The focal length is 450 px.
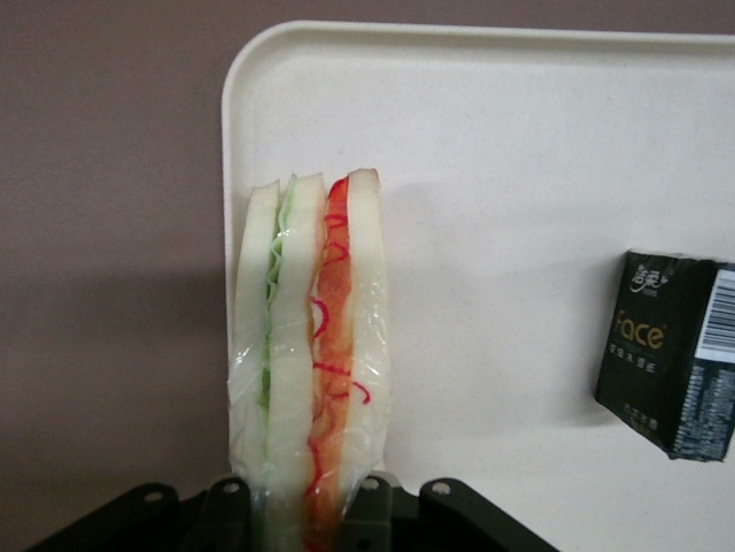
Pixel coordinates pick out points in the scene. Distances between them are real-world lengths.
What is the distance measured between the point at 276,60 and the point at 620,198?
6.42 inches

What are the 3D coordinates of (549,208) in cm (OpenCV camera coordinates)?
(8.0, -3.3, 20.0)

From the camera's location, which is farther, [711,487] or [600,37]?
[711,487]

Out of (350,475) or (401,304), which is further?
(401,304)

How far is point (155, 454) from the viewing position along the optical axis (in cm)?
21.0

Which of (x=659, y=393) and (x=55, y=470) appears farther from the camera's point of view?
(x=55, y=470)

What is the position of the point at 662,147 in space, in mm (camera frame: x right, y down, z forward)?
(131, -60, 198)

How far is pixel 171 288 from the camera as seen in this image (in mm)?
201

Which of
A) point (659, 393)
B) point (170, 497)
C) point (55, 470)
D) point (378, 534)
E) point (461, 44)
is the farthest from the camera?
point (55, 470)

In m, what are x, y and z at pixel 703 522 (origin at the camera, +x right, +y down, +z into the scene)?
(0.167, 0.121, 0.223)

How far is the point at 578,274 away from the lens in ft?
0.670

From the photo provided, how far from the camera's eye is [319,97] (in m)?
0.190

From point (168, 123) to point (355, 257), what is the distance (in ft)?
0.375

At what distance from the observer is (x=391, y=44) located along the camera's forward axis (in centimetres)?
18.7

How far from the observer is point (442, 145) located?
195 millimetres

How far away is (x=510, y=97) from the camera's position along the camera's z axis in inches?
7.60

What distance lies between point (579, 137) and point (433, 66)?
0.235 ft

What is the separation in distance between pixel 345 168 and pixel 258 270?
0.072m

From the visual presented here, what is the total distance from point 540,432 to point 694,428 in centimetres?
6.8

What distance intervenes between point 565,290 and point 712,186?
3.18 inches

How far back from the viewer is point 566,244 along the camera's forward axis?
20.2cm

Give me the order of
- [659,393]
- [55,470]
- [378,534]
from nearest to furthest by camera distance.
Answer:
[378,534] < [659,393] < [55,470]

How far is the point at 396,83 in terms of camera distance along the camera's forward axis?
7.51 inches
